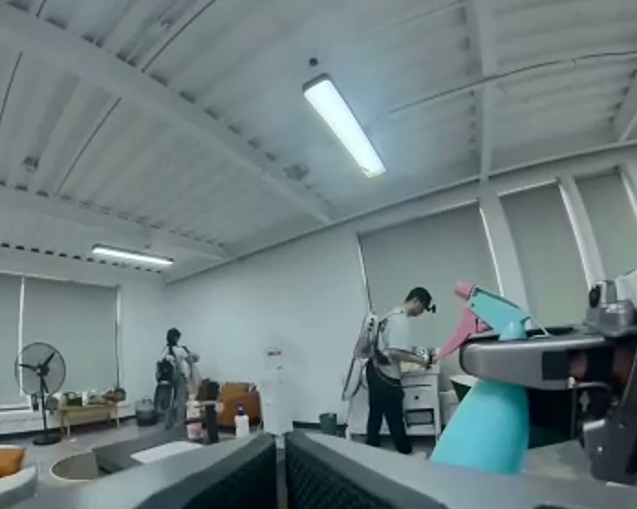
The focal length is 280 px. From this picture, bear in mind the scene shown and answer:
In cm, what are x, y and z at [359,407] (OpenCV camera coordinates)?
(46.4, 155.3, 258.8)

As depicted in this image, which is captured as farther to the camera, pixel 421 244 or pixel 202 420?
pixel 421 244

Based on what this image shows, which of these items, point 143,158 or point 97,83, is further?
point 143,158

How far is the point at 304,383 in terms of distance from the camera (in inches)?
135.45

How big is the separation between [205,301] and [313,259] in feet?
7.14

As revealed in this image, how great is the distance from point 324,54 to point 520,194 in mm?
2680

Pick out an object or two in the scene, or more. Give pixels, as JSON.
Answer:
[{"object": "spray bottle", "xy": [485, 423]}]

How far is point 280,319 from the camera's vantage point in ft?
12.56

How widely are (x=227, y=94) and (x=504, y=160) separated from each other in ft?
9.29

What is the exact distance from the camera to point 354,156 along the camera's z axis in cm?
215.1

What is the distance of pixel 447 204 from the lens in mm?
3256

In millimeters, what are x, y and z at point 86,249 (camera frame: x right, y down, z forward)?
(-3595, -174, 3431)

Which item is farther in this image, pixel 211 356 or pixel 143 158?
pixel 211 356

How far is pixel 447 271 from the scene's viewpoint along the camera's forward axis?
3.17 m

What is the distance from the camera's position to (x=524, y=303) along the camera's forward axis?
265.3cm

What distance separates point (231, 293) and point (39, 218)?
9.796 feet

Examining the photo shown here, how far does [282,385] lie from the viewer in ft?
10.96

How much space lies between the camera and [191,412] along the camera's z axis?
1.08 m
